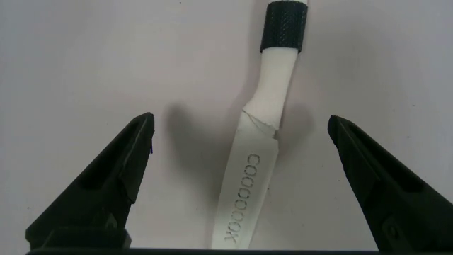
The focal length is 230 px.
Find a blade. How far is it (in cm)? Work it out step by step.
Pixel: (253, 152)
Opposite edges: (224, 178), (265, 190)
Size in the image = sqrt((265 - 224)^2 + (190 - 178)^2) = 43 px
True size: about 2.9 cm
Depth = focal length * true size / size in the image = 230 * 2.9 / 43 = 15.5 cm
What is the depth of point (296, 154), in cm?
16.3
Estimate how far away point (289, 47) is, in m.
0.152
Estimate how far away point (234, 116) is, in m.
0.164
